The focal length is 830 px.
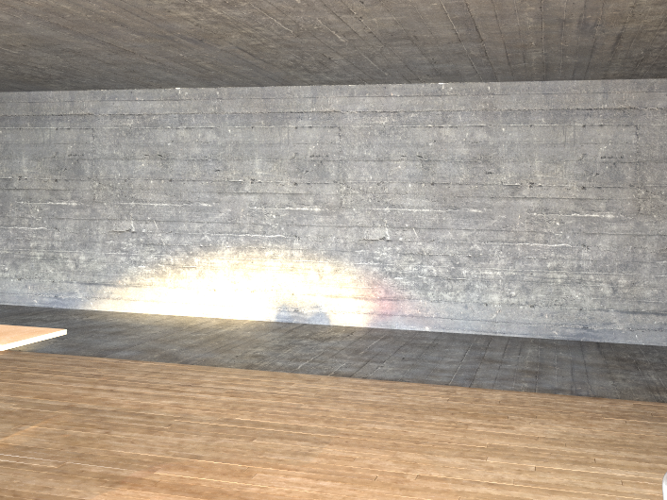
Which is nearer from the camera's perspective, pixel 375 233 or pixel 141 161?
pixel 375 233

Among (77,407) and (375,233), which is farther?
(375,233)

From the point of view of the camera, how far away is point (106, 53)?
7.20m

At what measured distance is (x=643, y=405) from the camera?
5.37m

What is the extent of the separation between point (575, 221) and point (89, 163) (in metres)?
5.52

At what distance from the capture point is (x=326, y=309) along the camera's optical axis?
9.07m

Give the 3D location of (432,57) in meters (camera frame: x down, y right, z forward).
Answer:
(-1.67, 0.86, 7.14)

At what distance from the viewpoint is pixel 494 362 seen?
712cm

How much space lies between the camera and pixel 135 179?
31.4 ft

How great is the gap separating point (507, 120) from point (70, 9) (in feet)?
15.2

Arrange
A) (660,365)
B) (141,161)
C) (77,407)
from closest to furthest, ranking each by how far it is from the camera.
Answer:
(77,407)
(660,365)
(141,161)

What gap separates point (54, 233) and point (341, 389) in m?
5.59

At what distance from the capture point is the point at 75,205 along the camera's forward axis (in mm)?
9789

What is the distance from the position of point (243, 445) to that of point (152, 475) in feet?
2.01

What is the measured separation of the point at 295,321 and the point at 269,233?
100 cm

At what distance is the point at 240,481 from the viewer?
3693 mm

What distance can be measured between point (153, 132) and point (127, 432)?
568 centimetres

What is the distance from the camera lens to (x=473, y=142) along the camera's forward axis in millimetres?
8599

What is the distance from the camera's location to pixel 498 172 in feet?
28.0

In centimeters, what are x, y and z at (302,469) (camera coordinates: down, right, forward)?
(100, -14, 389)

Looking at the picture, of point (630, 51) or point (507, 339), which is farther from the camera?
point (507, 339)

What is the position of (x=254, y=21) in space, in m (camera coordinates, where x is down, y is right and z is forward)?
(-1.63, -0.56, 5.83)

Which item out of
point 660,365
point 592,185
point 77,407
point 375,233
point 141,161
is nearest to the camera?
point 77,407
